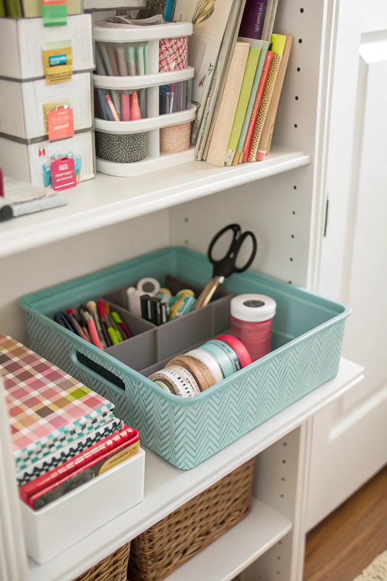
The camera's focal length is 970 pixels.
Is it the white storage box at (83, 509) or the pair of black scissors that's closer to the camera?
Answer: The white storage box.
Give me the longest visible dimension of the teal plastic storage bin at (225, 398). A rough figure will do. Don't use digits.
Answer: Three hundred ninety-three millimetres.
Need to know how long the white stacked organizer is before moving on. A rough figure will do. Don't use digits.
Answer: One hundred seventy-six millimetres.
For the patterned notebook at (66, 452) and the gray divider insert at (171, 331), whose distance to the camera is larger?
Answer: The gray divider insert.
Where along the depth axis is the white stacked organizer, counting from the camera? A rough figure will do. Don't use digits.
Answer: One thousand one hundred sixty-four millimetres.
What's the depth to the teal plastic storage bin at (225, 398)? A rough figure will do. Don't use digits.
Answer: One thousand one hundred forty-three millimetres.
